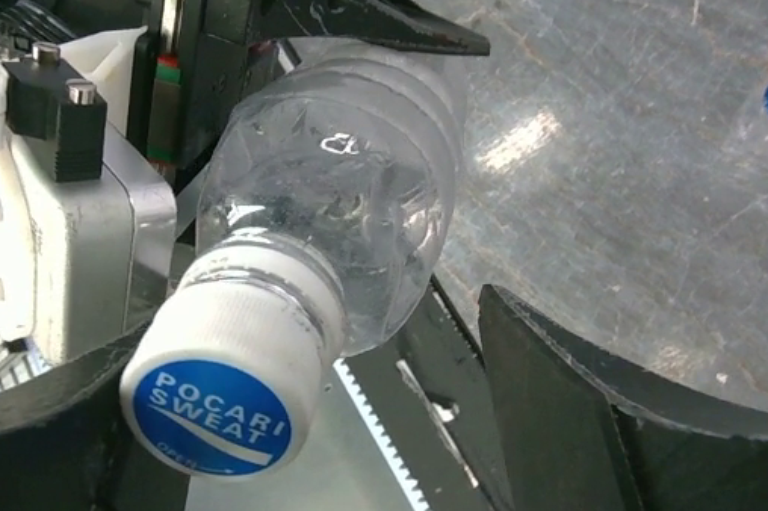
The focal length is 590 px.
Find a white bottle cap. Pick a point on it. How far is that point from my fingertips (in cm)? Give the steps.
Where the fingertips would meet: at (347, 295), depth: about 14.9 cm
White bottle cap: at (232, 359), depth: about 8.2 cm
Forward = object depth - fingertip depth = 8.2 - 14.9 = -6.7 cm
Right of the fingertips: about -1.5 cm
Down from the fingertips: about 0.0 cm
Total distance = sqrt(forward^2 + right^2 + down^2) = sqrt((-6.7)^2 + (-1.5)^2 + 0.0^2) = 6.9 cm
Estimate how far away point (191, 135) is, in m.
0.161
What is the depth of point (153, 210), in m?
0.114
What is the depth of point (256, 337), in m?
0.086
